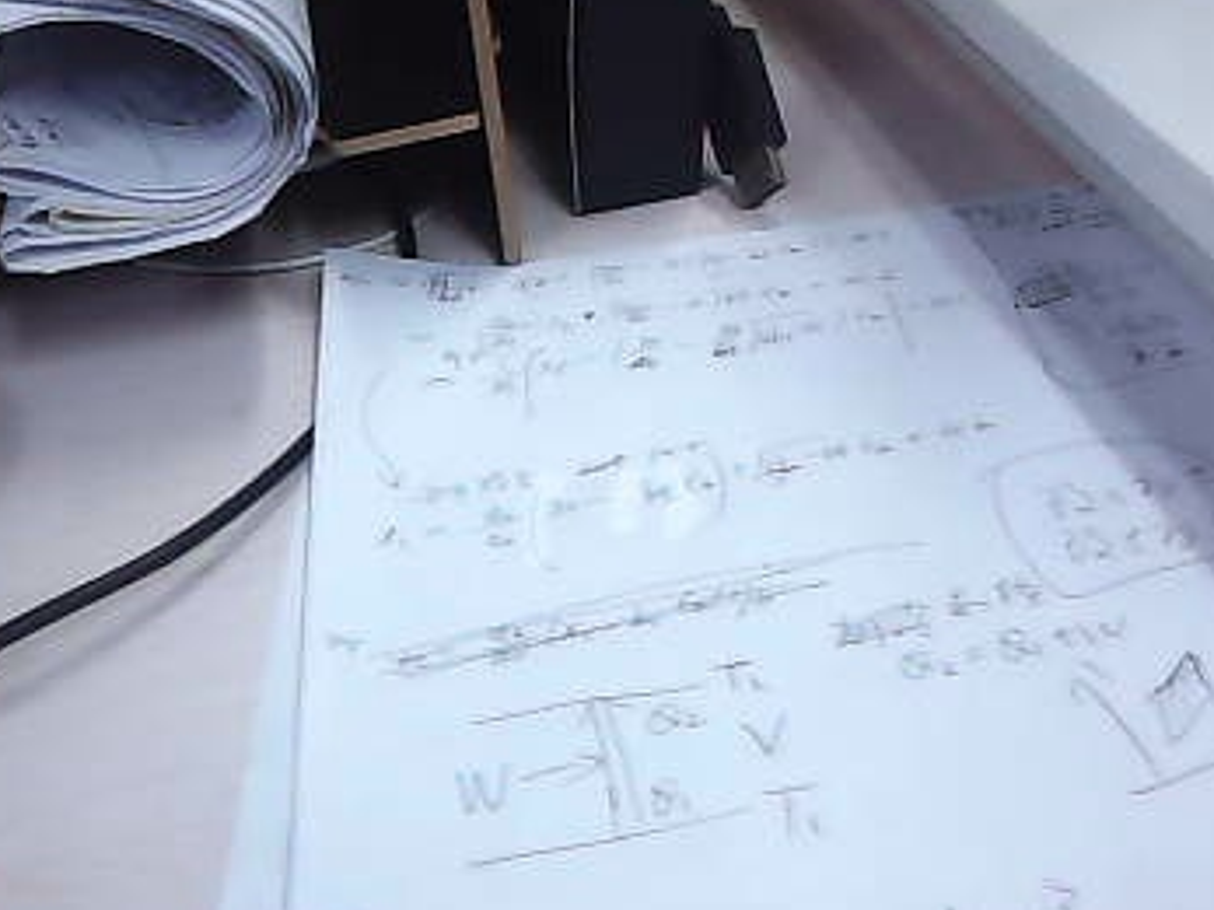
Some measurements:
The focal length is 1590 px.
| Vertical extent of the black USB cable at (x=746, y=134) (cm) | 3.9 |
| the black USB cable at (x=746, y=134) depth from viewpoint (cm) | 42.8 |
